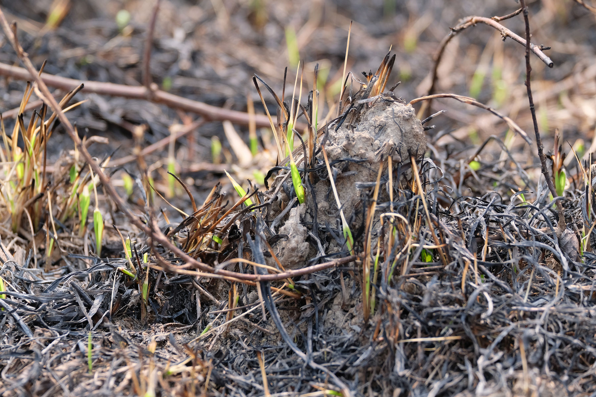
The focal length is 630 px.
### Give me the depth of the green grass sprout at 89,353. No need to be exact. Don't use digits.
three hundred forty-one millimetres

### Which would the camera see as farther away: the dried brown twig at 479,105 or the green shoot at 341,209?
the dried brown twig

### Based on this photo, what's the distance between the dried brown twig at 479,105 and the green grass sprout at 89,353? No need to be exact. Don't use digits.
two hundred eighty-five millimetres

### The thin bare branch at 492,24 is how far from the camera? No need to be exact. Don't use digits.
four hundred four millimetres

